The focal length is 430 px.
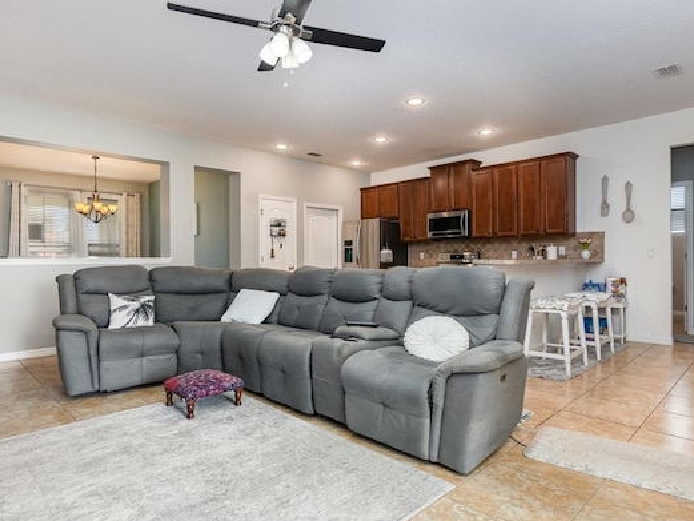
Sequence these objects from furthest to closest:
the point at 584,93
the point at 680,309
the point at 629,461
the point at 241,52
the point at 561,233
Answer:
the point at 680,309 > the point at 561,233 > the point at 584,93 > the point at 241,52 > the point at 629,461

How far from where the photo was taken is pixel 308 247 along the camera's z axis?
7477mm

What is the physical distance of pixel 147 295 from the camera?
4366 mm

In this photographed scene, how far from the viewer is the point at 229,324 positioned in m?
4.08

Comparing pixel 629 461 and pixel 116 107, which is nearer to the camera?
pixel 629 461

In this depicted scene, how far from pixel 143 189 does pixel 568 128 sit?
833cm

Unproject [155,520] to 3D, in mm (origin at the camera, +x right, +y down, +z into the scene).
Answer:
(-794, 1079, 1798)

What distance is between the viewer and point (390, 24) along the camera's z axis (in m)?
3.18

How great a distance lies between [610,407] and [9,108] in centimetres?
643

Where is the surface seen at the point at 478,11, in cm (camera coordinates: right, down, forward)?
(92, -172, 299)

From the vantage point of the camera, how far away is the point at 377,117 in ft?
17.1

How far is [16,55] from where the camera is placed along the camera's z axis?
3746mm

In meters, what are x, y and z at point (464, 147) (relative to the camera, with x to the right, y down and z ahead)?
(1.81, -1.74, 6.62)

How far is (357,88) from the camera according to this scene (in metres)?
4.34

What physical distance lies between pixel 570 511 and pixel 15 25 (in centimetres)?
463

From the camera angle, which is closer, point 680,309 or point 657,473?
point 657,473

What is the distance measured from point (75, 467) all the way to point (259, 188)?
508cm

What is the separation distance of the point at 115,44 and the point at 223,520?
355 cm

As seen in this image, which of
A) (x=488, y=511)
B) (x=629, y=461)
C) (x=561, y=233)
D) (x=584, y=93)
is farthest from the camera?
(x=561, y=233)

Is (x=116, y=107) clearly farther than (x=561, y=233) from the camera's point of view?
No

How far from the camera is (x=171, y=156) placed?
597 centimetres

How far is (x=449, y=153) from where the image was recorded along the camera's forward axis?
7043mm

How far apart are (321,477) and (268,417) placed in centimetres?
95
